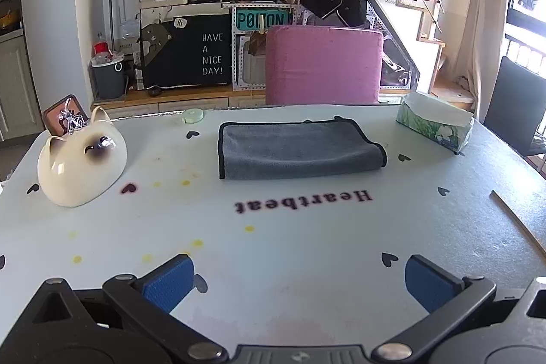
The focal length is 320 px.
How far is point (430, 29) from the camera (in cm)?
208.5
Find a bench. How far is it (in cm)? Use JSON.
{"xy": [300, 239], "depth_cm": 43.2}
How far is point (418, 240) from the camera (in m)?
0.447
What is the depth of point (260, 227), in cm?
44.4
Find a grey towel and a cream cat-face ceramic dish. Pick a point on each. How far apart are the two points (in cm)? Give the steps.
Grey towel: pixel (298, 151), depth ≈ 58.7 cm
Cream cat-face ceramic dish: pixel (81, 164), depth ≈ 41.2 cm
Offset across the image ≈ 33.5 cm
Depth offset = 58.7 - 41.2 = 17.5 cm
Straight-line distance = √(offset across the image² + depth offset²) = √(33.5² + 17.5²) = 37.8 cm
